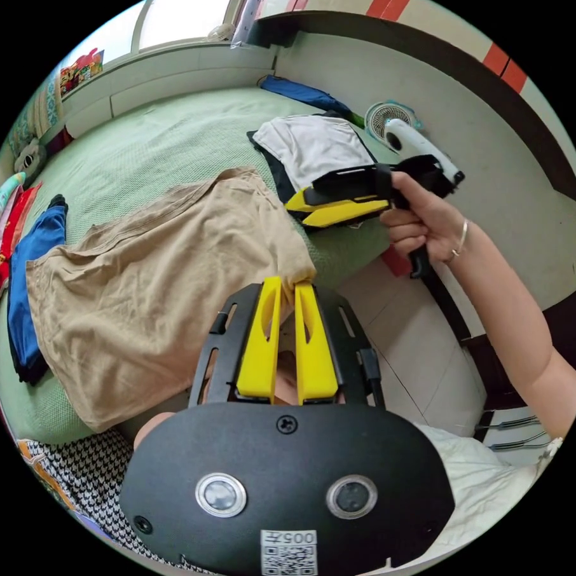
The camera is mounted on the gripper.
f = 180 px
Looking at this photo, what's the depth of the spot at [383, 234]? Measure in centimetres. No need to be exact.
The camera is 43cm from the spot at [383, 234].
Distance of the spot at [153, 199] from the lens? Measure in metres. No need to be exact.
The depth is 0.29m.
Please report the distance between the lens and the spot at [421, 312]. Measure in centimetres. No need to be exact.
100cm.
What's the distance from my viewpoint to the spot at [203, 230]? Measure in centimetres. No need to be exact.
Estimated at 29cm.
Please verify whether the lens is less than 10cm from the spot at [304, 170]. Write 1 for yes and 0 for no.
0
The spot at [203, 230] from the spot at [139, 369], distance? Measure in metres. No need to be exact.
It comes to 0.26m.
